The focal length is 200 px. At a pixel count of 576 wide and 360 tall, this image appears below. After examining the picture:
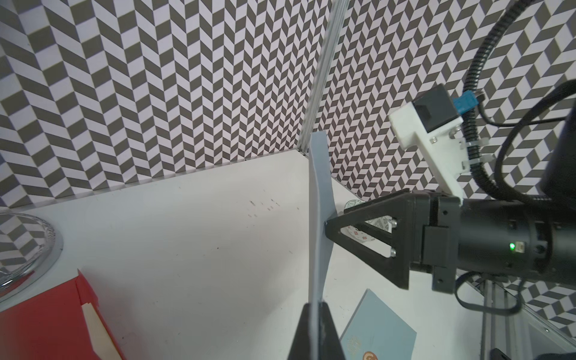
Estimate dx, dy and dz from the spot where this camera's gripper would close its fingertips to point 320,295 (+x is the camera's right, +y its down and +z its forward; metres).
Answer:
(0.007, -0.004, 0.002)

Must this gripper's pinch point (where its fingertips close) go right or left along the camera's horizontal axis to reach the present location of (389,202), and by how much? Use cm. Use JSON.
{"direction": "right", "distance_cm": 6.5}

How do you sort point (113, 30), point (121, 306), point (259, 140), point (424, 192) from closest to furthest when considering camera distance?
1. point (424, 192)
2. point (121, 306)
3. point (113, 30)
4. point (259, 140)

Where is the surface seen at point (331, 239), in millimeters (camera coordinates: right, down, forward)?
(25, 41, 189)

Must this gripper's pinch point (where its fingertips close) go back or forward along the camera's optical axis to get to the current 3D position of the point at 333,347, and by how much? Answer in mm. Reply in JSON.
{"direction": "back", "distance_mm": 31}

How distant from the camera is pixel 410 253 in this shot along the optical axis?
0.143 meters

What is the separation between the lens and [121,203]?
401mm

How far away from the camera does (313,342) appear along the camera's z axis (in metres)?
0.068

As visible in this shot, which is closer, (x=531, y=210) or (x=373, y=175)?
(x=531, y=210)

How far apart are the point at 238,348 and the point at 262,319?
4.8 cm

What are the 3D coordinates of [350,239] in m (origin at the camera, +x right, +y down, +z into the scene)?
(0.042, 0.040, 0.185)

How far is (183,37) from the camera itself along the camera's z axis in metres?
0.380

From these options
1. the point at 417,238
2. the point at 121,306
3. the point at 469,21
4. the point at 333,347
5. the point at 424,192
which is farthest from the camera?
the point at 469,21

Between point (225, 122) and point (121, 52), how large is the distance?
22.6cm

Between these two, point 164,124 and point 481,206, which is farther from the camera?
point 164,124

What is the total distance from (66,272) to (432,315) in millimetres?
634

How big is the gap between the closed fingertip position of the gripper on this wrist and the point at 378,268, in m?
0.092

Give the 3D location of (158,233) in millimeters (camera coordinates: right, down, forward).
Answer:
(-276, 72, 379)

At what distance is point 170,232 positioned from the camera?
387mm

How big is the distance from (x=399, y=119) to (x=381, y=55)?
49.7 cm

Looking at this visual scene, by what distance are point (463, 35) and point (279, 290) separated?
0.632 meters

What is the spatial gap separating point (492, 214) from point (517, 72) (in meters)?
0.456

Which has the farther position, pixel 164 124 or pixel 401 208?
pixel 164 124

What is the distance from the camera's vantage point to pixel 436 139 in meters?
0.167

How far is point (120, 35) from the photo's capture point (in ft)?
1.061

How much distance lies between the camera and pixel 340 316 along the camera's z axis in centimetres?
35.8

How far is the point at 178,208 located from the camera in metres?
0.433
